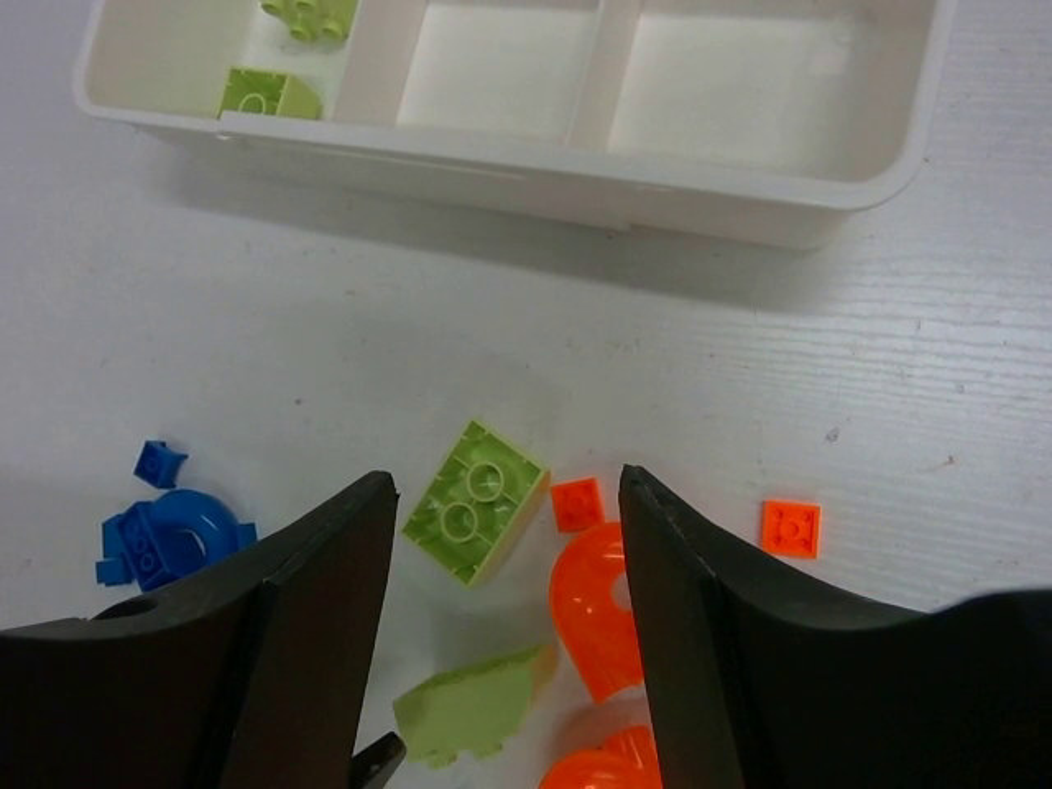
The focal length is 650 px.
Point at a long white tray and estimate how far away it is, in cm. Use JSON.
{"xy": [493, 171], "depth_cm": 18.4}
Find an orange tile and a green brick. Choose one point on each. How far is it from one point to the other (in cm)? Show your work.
Orange tile: at (791, 526), depth ≈ 19.9 cm
Green brick: at (477, 498), depth ≈ 21.3 cm
Difference in the image plane ≈ 9.8 cm
Depth difference = 21.3 - 19.9 = 1.4 cm
Distance = √(difference in the image plane² + depth difference²) = √(9.8² + 1.4²) = 9.9 cm
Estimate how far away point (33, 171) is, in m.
0.32
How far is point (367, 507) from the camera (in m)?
0.12
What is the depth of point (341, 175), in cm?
24.0
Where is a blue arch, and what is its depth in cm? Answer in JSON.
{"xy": [173, 535], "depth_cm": 26.0}
